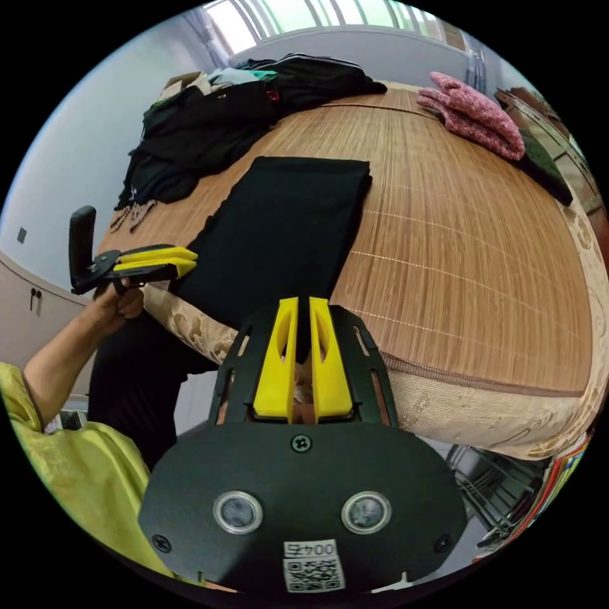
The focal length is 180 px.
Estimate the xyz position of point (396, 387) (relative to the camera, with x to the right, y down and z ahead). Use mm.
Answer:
(94, 81, 161)

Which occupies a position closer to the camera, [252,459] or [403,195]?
[252,459]

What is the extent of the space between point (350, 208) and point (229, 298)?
0.185 m

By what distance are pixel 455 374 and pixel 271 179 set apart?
1.216ft

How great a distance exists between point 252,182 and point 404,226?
0.253 m

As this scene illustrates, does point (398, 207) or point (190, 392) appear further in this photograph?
point (190, 392)

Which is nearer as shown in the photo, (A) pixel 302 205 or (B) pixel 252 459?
(B) pixel 252 459

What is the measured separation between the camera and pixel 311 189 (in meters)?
0.217

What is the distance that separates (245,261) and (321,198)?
13.1cm

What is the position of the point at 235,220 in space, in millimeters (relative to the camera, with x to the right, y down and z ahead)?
(-109, -138, 240)

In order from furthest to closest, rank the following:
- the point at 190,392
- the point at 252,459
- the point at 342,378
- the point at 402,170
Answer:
the point at 190,392 → the point at 402,170 → the point at 342,378 → the point at 252,459

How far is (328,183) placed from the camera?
21.2 centimetres

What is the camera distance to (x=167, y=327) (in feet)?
0.976

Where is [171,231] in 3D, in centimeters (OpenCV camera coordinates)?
(-33.0, -19.3, 33.6)

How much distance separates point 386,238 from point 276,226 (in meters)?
0.146

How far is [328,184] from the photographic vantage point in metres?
0.211

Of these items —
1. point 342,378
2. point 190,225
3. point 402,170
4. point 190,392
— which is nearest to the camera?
point 342,378

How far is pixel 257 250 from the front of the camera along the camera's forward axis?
0.214 metres

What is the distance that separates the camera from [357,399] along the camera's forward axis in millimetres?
64

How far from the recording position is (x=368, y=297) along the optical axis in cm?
19.3

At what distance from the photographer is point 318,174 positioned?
22.2 centimetres

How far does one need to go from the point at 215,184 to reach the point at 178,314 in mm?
336

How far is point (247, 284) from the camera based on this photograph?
206mm
